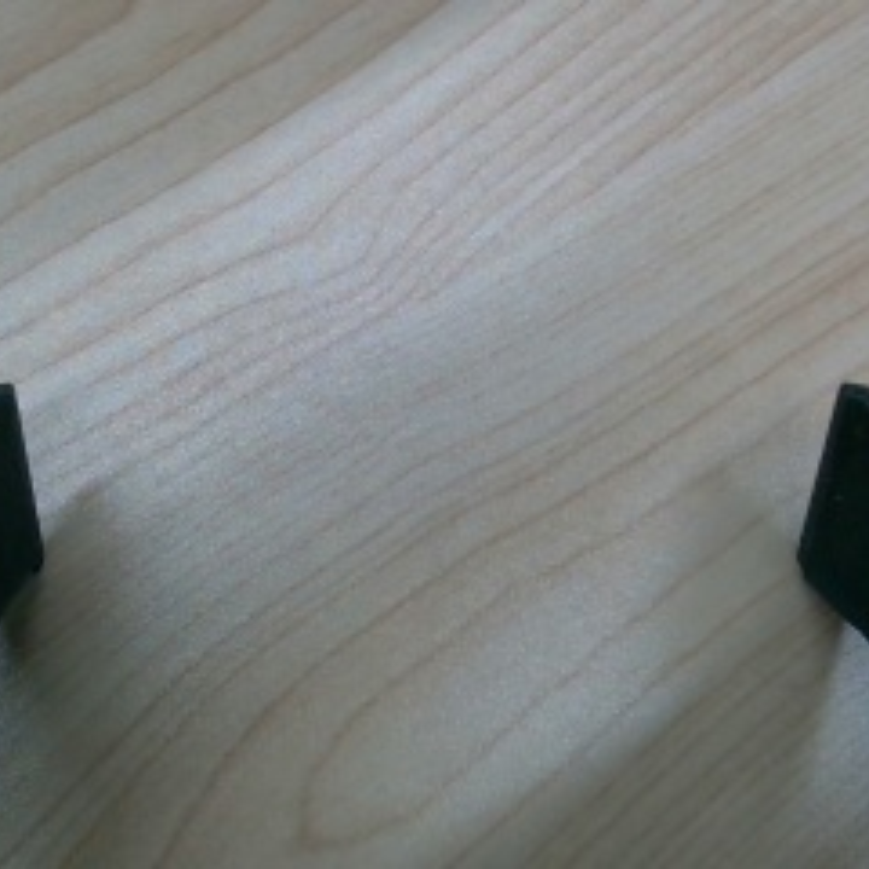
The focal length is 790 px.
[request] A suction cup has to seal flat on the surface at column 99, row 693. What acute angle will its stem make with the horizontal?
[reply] 90°.
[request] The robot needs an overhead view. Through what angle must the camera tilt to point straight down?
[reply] 22°.
